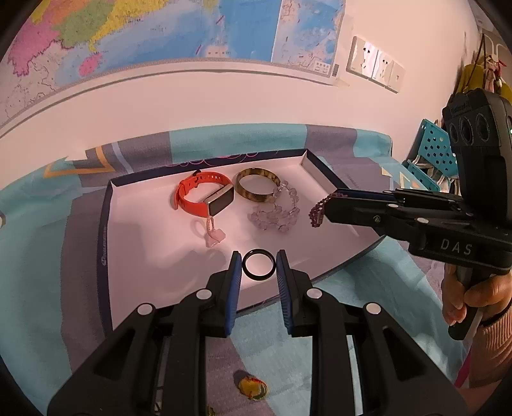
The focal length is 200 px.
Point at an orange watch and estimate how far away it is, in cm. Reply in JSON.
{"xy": [221, 198], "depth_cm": 21.3}
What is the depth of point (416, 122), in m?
0.55
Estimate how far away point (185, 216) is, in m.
0.21
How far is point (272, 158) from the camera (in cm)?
29.0
